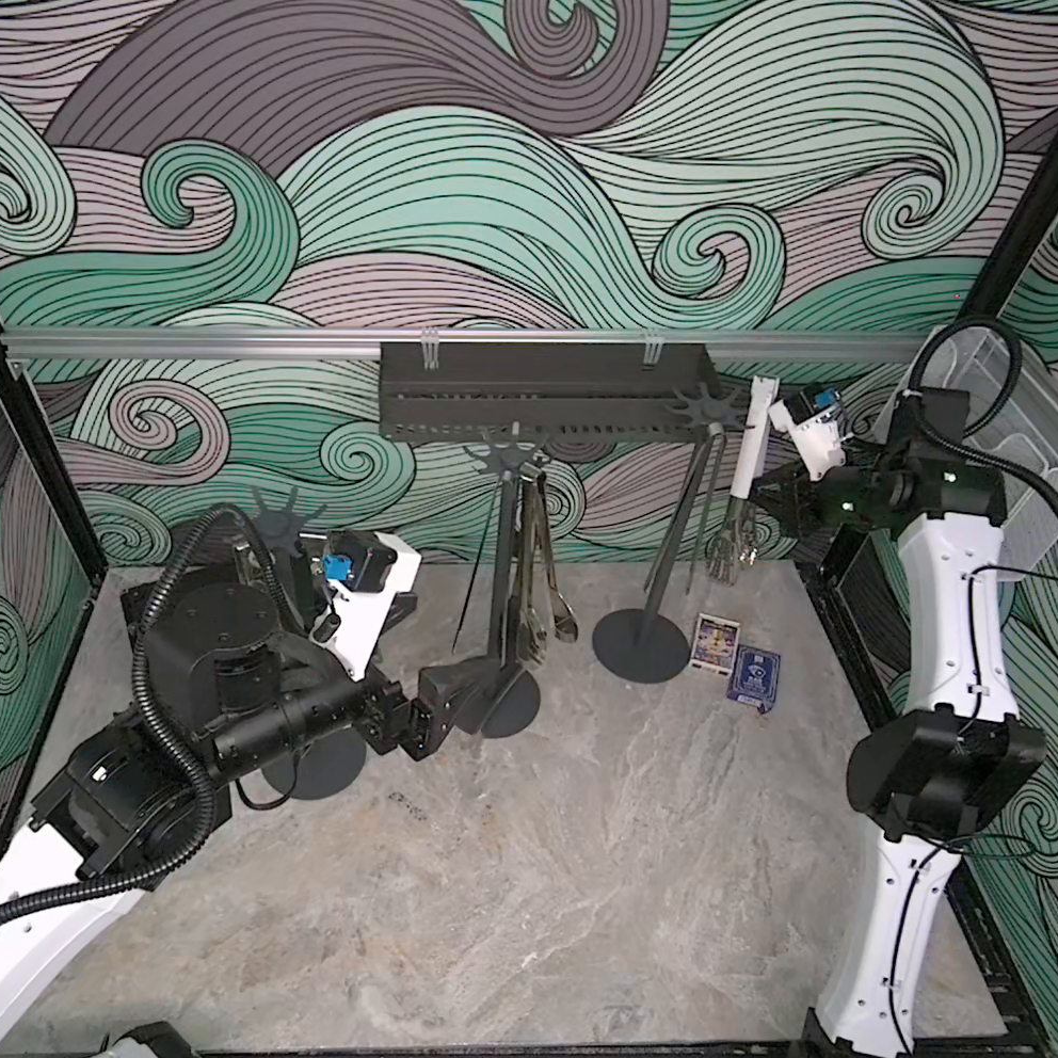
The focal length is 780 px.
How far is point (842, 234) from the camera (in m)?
0.89
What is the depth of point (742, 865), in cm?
92.0
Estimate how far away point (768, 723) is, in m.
1.05
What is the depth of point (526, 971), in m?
0.85
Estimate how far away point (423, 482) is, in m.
1.16
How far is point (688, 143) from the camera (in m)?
0.82
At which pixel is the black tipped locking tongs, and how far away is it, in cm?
(532, 489), 75.2 cm
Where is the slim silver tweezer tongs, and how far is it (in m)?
(738, 532), 0.877 m
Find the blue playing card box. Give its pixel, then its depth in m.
(754, 677), 1.077 m
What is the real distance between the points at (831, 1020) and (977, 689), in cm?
30.7
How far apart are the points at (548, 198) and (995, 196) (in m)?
0.49
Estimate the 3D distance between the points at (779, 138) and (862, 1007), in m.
0.85
